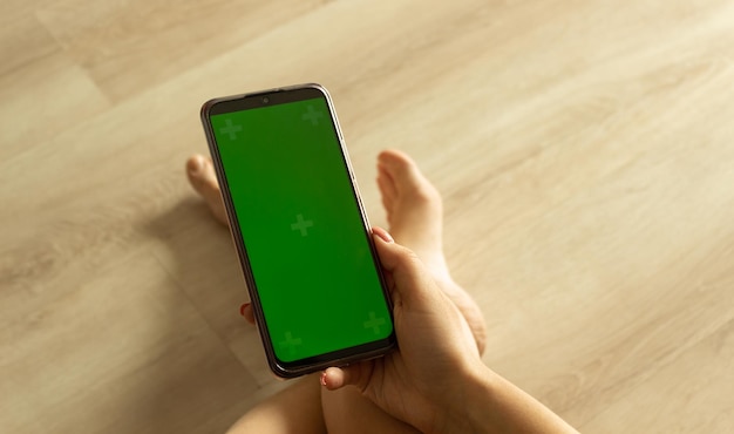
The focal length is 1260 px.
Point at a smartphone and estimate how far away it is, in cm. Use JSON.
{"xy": [298, 228], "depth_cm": 69.4}
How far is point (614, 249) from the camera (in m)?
0.84
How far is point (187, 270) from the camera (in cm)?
81.3
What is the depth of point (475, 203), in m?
0.85
